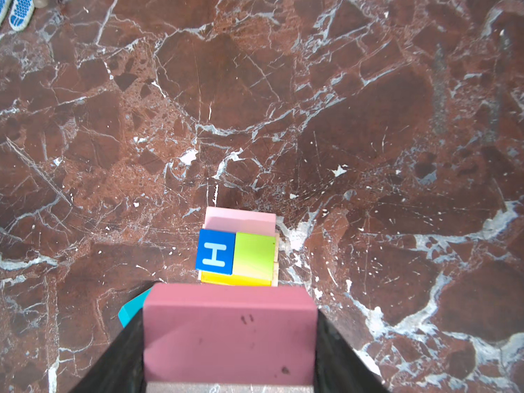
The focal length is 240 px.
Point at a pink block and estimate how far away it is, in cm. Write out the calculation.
Location: (238, 335)
Opposite edges: (143, 332), (315, 336)
Size in the image = √((315 − 143)² + (336 − 332)²) = 172 px
True size ≈ 6.0 cm
Depth = focal length × true size ÷ size in the image = 240 × 6.0 ÷ 172 = 8.4 cm
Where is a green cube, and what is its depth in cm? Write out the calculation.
Location: (254, 247)
Opposite edges: (234, 254), (273, 258)
Size in the image = √((273 − 234)² + (258 − 254)²) = 39 px
True size ≈ 3.0 cm
Depth = focal length × true size ÷ size in the image = 240 × 3.0 ÷ 39 = 18.5 cm
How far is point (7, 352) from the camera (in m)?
0.272
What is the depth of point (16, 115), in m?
0.325
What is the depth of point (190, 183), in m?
0.263
